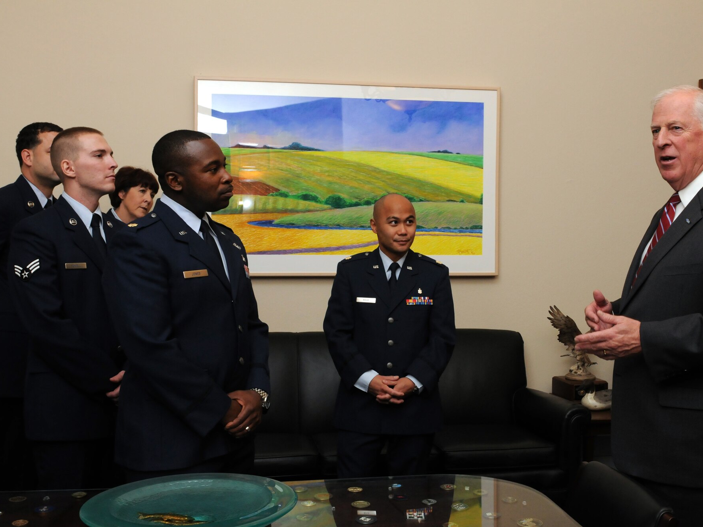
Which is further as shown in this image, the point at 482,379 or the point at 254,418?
the point at 482,379

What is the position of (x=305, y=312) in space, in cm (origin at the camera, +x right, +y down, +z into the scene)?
(-27, 29, 394)

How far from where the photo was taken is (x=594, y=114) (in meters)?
4.10

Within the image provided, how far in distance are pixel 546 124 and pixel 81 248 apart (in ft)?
9.54

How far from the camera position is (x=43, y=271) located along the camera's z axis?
223cm

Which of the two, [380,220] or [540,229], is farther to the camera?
[540,229]

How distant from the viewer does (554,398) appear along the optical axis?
3545mm

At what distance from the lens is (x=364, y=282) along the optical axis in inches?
109

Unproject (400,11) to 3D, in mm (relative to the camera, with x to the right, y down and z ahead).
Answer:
(299, -1526, 3951)

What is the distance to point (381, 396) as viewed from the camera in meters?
2.56

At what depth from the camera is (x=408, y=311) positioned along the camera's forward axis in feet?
8.89

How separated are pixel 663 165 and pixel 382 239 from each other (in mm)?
1155

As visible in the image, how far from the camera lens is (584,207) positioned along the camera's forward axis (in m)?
4.11

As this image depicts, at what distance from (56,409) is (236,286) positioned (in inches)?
31.6

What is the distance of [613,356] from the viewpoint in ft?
6.19

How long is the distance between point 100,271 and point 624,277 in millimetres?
3158

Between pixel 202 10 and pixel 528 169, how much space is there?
2.17 m

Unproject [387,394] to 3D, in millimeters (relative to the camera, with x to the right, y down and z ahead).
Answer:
(142, 514, 2556)

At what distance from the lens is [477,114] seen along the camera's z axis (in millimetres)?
4014

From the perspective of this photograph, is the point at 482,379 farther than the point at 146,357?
Yes

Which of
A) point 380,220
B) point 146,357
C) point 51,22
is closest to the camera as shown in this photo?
point 146,357

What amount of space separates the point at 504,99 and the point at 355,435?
2.40 metres

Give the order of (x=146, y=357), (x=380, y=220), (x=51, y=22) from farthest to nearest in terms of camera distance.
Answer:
(x=51, y=22) > (x=380, y=220) > (x=146, y=357)
